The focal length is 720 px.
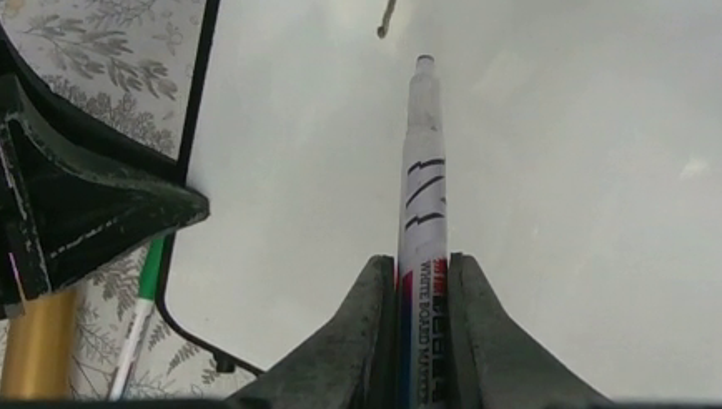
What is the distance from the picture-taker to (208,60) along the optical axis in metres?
0.312

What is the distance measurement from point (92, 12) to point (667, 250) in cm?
38.3

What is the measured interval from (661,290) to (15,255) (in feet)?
0.850

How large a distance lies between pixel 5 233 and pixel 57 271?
0.123 ft

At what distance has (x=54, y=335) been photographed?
42.1cm

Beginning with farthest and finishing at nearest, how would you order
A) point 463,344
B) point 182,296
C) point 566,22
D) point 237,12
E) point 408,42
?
1. point 182,296
2. point 237,12
3. point 408,42
4. point 566,22
5. point 463,344

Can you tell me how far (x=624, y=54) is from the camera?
24.4cm

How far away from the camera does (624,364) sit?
319 millimetres

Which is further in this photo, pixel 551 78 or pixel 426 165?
pixel 551 78

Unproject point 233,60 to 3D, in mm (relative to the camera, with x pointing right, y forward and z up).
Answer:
(-53, 307, 61)

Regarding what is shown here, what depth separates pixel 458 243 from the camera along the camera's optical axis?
0.317m

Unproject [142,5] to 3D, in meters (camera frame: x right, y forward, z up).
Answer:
(-0.140, 0.476, 0.129)

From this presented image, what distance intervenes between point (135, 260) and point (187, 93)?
0.355ft

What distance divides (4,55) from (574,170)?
0.224 meters

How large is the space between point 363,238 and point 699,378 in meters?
0.163

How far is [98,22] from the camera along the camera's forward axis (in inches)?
18.70

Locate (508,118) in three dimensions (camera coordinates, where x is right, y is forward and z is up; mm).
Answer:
(57, 275, 33)

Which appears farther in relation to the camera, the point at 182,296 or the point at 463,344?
the point at 182,296

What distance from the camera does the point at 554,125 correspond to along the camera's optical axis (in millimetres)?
269

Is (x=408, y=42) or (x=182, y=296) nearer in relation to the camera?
(x=408, y=42)

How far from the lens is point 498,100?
27.2 cm

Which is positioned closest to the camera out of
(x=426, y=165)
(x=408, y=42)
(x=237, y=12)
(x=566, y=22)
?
(x=426, y=165)

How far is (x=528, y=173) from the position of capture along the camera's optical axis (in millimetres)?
285
